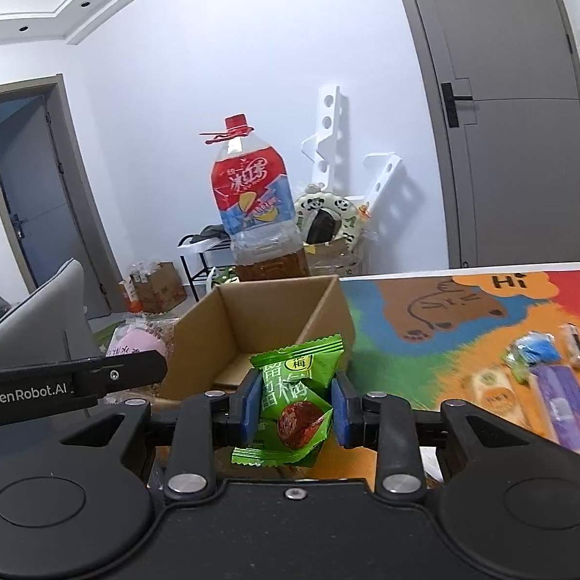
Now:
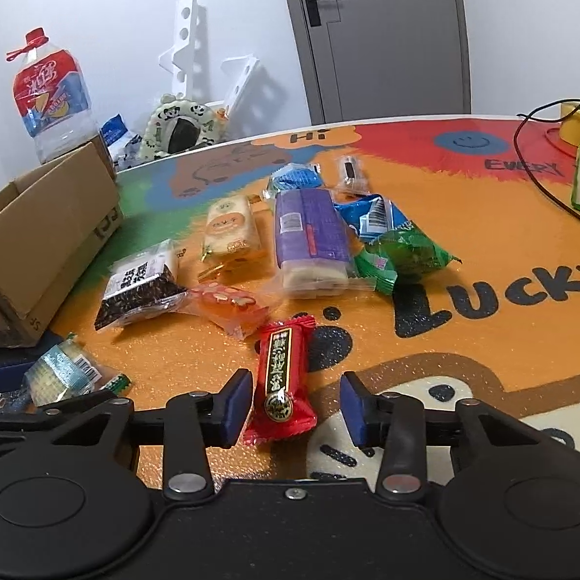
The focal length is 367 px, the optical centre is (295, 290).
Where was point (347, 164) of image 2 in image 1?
[575, 336]
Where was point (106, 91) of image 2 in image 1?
hidden
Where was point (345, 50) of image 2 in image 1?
[481, 154]
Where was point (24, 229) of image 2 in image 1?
hidden
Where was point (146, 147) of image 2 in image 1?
hidden
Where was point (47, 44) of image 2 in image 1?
[252, 135]
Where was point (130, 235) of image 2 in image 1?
[370, 377]
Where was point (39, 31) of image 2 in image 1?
[241, 118]
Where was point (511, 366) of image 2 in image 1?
out of view
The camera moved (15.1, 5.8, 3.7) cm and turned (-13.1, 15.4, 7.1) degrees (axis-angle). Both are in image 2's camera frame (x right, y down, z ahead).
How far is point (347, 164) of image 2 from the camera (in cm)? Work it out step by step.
Same point in image 1: (575, 336)
Lens distortion: too large to triangulate
Estimated depth ≈ 32.4 cm
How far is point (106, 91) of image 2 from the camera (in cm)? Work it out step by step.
Same point in image 1: hidden, so can't triangulate
Estimated depth ≈ 168.0 cm
